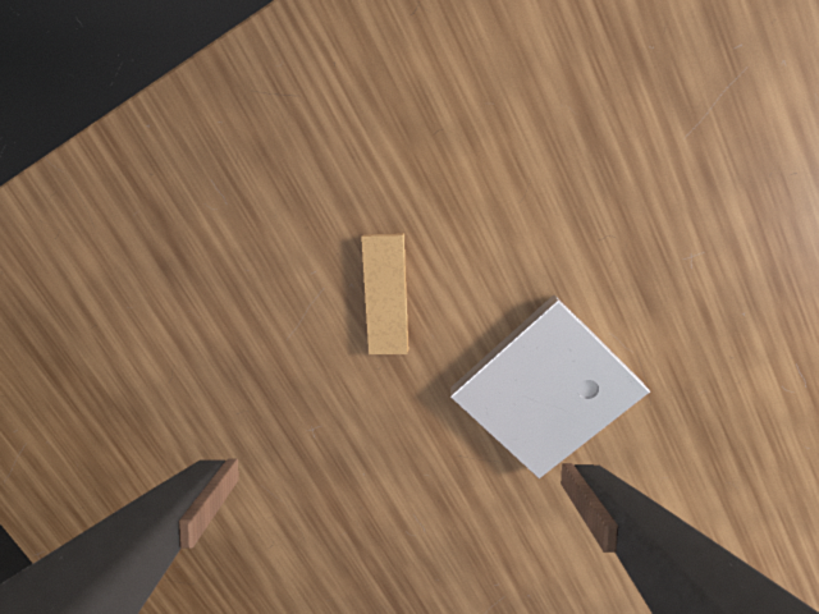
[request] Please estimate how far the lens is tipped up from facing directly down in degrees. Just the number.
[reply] 17
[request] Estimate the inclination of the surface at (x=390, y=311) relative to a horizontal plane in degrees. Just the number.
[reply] 0
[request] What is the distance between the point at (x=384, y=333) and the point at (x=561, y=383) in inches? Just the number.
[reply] 4.2
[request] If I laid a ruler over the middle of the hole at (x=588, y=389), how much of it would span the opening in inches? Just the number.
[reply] 0.5
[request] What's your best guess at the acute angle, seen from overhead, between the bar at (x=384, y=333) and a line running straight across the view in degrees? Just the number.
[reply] 88
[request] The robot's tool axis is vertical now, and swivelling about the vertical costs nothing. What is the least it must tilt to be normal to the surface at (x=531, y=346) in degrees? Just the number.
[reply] 0
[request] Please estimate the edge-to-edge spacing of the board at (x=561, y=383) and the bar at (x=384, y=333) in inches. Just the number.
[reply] 1.4
